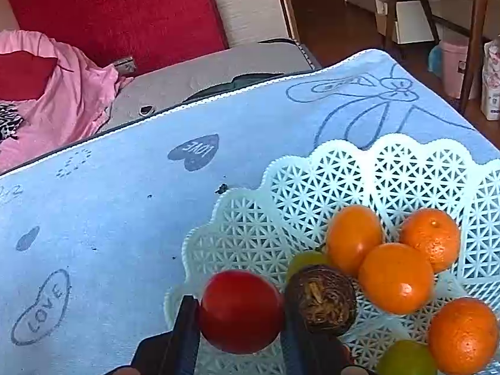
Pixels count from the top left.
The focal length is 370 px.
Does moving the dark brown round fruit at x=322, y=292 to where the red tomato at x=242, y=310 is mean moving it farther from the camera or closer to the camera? Closer.
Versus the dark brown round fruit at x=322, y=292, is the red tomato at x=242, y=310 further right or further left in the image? Left.
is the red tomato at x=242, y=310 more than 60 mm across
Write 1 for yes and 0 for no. 0
